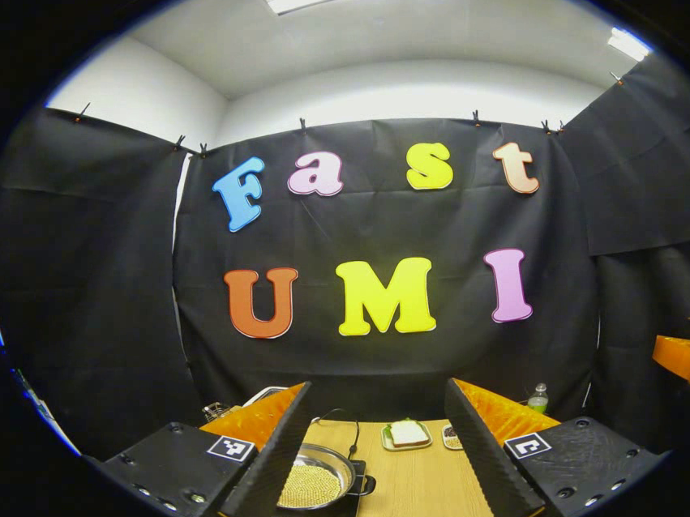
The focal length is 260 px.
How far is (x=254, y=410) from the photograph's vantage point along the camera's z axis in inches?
3.93

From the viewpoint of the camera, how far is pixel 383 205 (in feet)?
3.047

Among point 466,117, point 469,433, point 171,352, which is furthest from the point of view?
point 466,117

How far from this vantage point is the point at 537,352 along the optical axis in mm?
683

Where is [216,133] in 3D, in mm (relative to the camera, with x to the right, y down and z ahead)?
(-776, -829, 1212)

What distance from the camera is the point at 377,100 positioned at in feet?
3.535

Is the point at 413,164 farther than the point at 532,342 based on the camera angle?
Yes

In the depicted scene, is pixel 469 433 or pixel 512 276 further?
pixel 512 276

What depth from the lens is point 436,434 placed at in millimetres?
568

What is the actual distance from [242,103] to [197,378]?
171.6cm

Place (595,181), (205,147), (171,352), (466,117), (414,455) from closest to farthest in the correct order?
1. (414,455)
2. (595,181)
3. (171,352)
4. (466,117)
5. (205,147)

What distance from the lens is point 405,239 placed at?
2.925ft

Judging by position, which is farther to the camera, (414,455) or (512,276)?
(512,276)

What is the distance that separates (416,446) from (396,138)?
4.102 feet

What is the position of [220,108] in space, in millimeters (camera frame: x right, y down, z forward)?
(-859, -1105, 1271)

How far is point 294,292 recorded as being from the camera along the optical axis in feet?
2.986

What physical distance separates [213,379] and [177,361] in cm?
18.0

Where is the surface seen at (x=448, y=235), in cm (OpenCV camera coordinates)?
(36.8, -9.9, 87.1)

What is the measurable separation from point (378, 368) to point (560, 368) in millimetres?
698

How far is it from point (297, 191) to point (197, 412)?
1.156 metres

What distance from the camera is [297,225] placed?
957 millimetres

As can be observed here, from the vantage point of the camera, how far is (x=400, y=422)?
24.81 inches

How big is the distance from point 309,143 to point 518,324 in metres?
1.183
